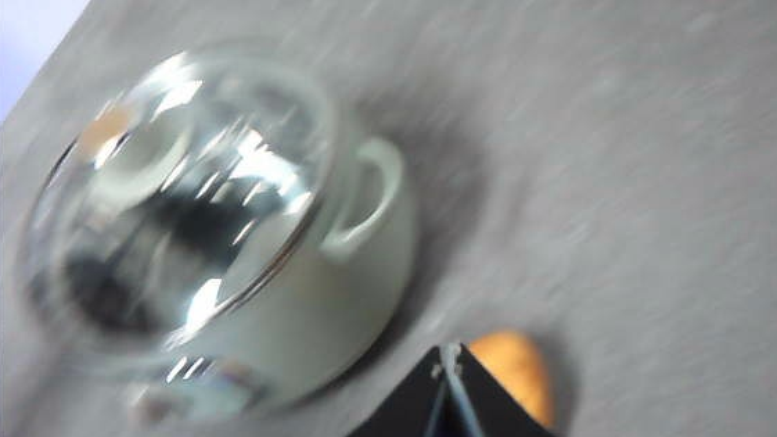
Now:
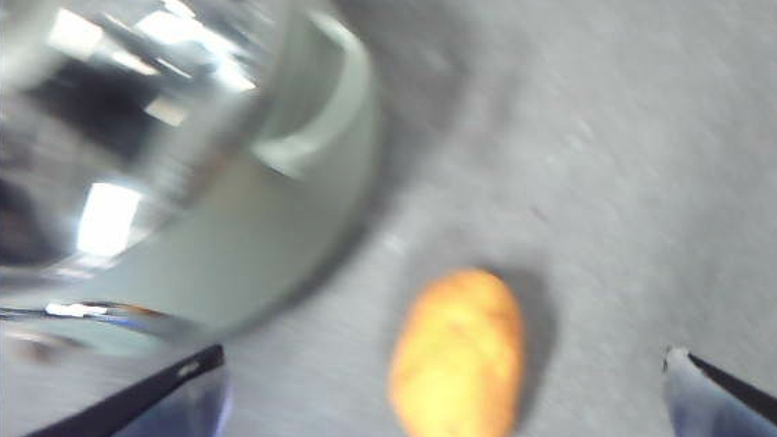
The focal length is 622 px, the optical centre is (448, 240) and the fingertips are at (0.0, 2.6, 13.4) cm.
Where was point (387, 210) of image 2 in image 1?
[425, 296]
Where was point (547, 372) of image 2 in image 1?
[573, 421]
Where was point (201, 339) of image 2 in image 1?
[273, 407]
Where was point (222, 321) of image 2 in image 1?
[298, 385]
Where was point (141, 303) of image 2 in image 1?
[239, 358]
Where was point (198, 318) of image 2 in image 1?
[281, 377]
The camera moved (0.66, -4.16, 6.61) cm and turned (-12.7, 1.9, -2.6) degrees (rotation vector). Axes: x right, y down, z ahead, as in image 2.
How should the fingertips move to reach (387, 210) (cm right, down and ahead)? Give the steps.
In image 1: (425, 296)
Lens distortion: small
Corrected for the turn = (425, 296) rotated by (12.7, -1.9, 2.6) degrees = (405, 156)
Disparity in y = 156 - 210 = -54 px
Pixels from centre = 156 - 240 = -84 px
Depth = (focal length * move down - pixels from centre * move ahead) / disparity = (622 * (-4.16) - (-84) * 6.61) / (-54) = (-2587.52 - (-555.24)) / (-54) = -2032.28 / (-54) = 37.6 cm
Right of the camera = (x - centre x) * depth / focal length = (387 - 448) * 37.6 / 622 = -3.7 cm
Down from the camera = (y - centre y) * depth / focal length = (210 - 240) * 37.6 / 622 = -1.8 cm
From the fingertips = (right, down, depth) - fingertips = (-3.7, -1.8, 37.6) - (0.0, 2.6, 13.4) = (-3.7, -4.4, 24.2) cm
Between the fingers? no
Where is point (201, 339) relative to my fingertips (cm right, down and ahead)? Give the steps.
In image 1: (273, 407)
Lens distortion: small
Corrected for the turn = (273, 407) rotated by (12.7, -1.9, 2.6) degrees = (252, 258)
Disparity in y = 258 - 339 = -81 px
Pixels from centre = 258 - 240 = 18 px
Depth = (focal length * move down - pixels from centre * move ahead) / disparity = (622 * (-4.16) - 18 * 6.61) / (-81) = (-2587.52 - 118.98) / (-81) = -2706.5 / (-81) = 33.4 cm
Right of the camera = (x - centre x) * depth / focal length = (201 - 448) * 33.4 / 622 = -13.3 cm
Down from the camera = (y - centre y) * depth / focal length = (339 - 240) * 33.4 / 622 = 5.3 cm
From the fingertips = (right, down, depth) - fingertips = (-13.3, 5.3, 33.4) - (0.0, 2.6, 13.4) = (-13.3, 2.7, 20.0) cm
Between the fingers? no
